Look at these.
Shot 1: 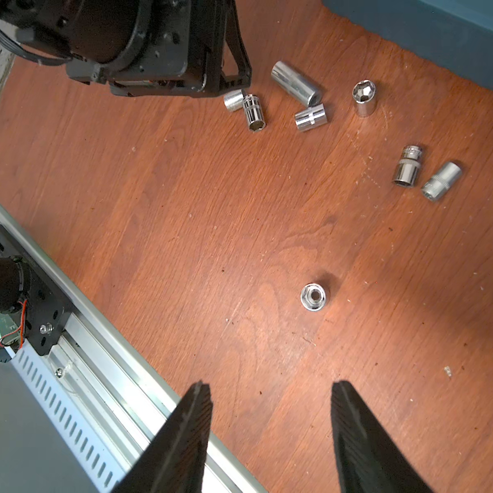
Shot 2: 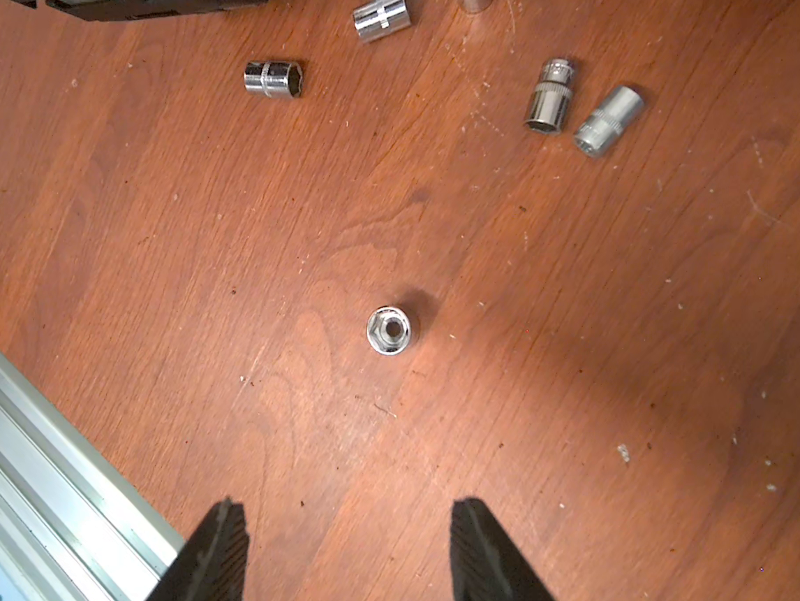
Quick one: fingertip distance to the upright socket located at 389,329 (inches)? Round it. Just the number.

5

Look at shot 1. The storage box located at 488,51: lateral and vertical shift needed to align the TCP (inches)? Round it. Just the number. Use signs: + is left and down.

(-5, -4)

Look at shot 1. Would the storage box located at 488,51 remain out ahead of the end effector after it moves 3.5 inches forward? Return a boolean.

true

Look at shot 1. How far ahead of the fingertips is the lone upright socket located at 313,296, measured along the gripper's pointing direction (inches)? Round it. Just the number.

4

